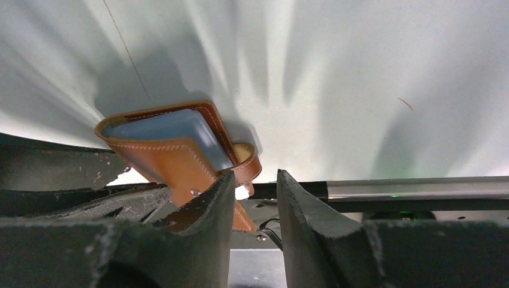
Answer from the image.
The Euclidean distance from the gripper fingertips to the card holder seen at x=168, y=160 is 5.0 centimetres.
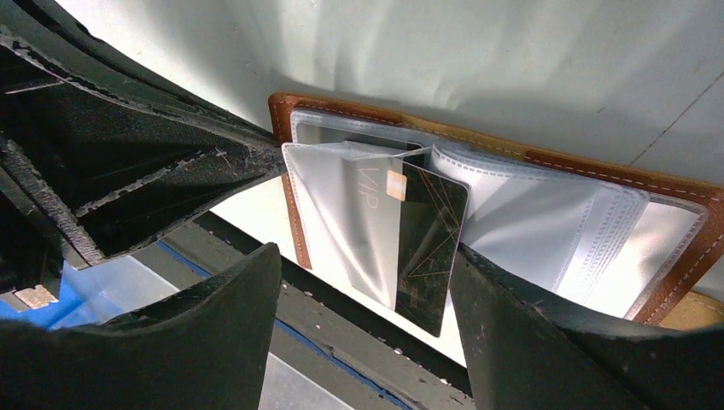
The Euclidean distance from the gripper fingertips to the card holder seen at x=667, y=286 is 10.6 centimetres.
